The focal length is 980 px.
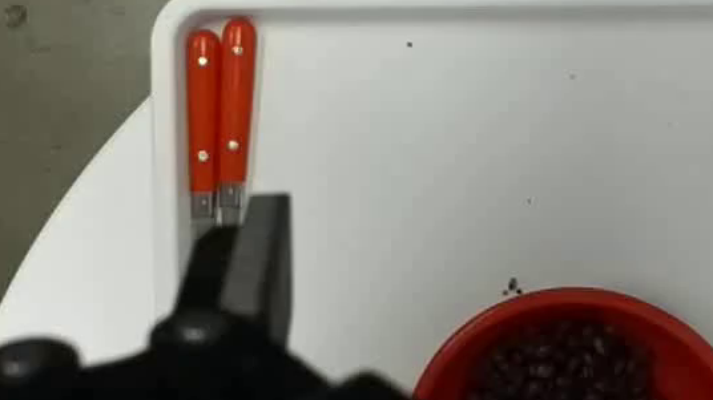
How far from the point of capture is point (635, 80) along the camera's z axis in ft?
1.648

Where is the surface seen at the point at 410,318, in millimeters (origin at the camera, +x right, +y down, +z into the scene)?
(30, 64, 541)

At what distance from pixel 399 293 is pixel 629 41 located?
0.599 ft

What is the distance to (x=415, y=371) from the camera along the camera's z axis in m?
0.544

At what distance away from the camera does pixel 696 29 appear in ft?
1.618

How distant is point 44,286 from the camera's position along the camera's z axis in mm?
580

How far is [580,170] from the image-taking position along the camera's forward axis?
514mm

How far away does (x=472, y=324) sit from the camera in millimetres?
486

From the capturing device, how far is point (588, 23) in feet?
1.649

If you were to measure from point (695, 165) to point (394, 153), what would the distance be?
157 mm

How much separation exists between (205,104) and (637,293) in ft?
0.833

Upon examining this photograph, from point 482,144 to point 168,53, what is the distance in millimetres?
177

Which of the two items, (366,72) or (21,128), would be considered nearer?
(366,72)

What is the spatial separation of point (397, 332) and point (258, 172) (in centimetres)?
11.7

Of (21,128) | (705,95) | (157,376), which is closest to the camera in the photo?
(157,376)

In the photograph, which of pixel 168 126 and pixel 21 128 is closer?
pixel 168 126

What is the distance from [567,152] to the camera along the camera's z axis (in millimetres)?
514

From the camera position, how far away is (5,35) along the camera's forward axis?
1518 mm

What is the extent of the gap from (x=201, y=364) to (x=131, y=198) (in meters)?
0.468

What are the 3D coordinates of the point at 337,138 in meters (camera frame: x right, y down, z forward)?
(-0.011, -0.034, 0.537)

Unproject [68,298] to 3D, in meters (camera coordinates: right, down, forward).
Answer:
(-0.167, 0.056, 0.577)

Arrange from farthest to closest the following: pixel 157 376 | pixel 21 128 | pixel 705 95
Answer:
1. pixel 21 128
2. pixel 705 95
3. pixel 157 376
